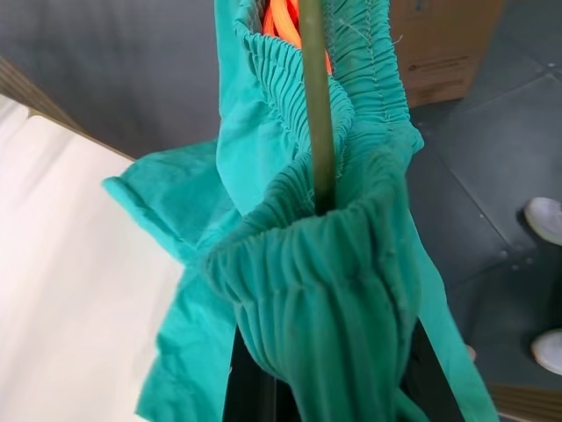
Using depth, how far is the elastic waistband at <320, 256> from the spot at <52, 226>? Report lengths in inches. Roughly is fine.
Roughly 14 in.

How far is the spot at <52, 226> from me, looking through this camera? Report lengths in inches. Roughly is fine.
About 13 in from the camera.

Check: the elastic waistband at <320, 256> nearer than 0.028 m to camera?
no

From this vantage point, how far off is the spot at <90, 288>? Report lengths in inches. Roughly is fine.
I'd estimate 12 in.

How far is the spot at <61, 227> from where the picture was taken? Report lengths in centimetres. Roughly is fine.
That's 34 cm.

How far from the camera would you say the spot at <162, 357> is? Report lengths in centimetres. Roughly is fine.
Maybe 23 cm.

